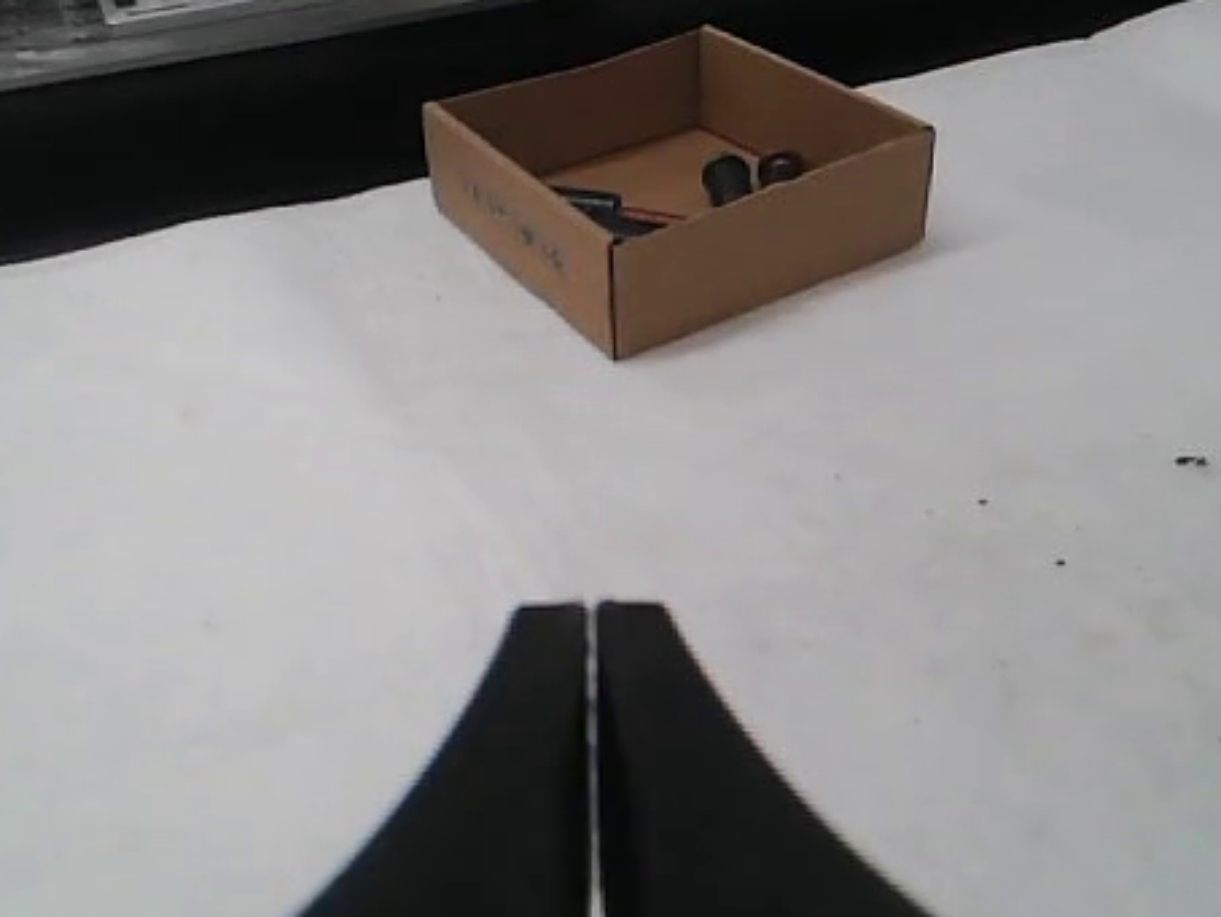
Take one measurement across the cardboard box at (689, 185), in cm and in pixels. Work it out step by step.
Actual size ≈ 18.2 cm
Opposite edges: (477, 244), (923, 121)
Size in pixels = √((923 − 477)² + (244 − 121)²) = 463 px
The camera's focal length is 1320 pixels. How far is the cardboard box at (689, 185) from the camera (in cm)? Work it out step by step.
Depth = focal length × actual size / size in pixels = 1320 × 18.2 / 463 = 51.9 cm
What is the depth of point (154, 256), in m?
0.560
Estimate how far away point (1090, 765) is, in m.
0.323
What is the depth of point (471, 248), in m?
0.552
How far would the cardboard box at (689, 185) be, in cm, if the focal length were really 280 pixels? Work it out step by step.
Depth = focal length × actual size / size in pixels = 280 × 18.2 / 463 = 11.0 cm
